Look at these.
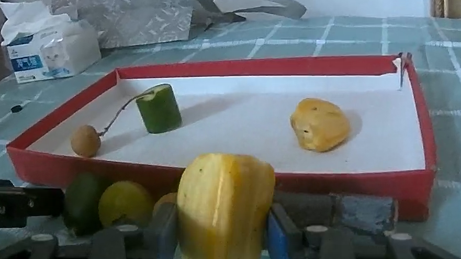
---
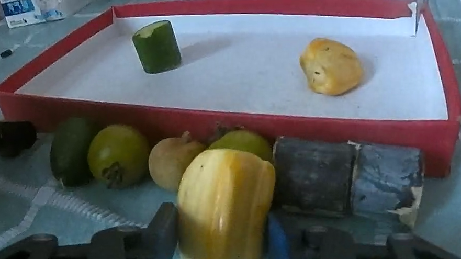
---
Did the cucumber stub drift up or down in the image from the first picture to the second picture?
Up.
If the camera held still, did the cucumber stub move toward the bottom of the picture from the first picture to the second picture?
No.
